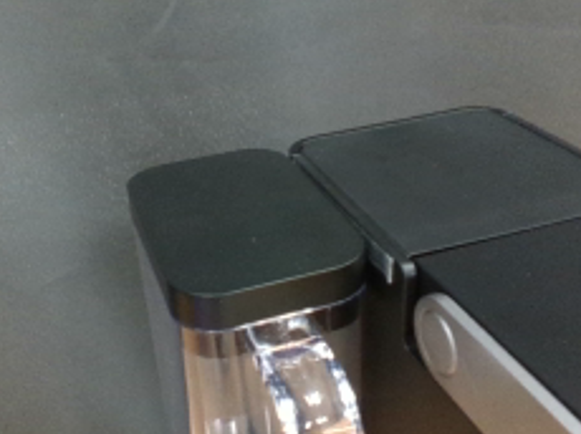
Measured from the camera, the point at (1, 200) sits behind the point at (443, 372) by 0.19 meters.
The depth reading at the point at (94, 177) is 0.46 meters.
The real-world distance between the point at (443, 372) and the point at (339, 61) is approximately 0.26 meters.
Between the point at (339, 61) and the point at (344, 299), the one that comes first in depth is the point at (344, 299).
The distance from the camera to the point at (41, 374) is 0.51 meters.
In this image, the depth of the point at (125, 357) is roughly 0.52 meters.
